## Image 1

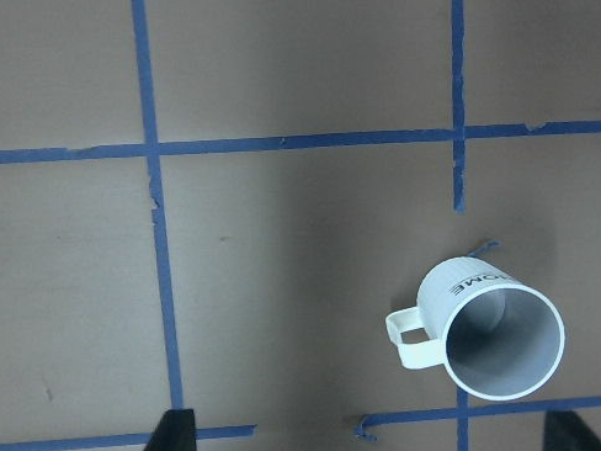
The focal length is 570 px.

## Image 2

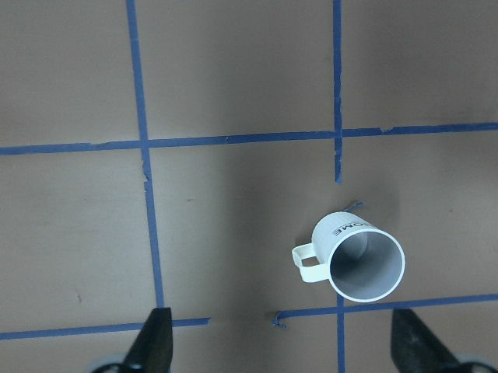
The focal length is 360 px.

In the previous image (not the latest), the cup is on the right.
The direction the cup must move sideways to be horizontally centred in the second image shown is left.
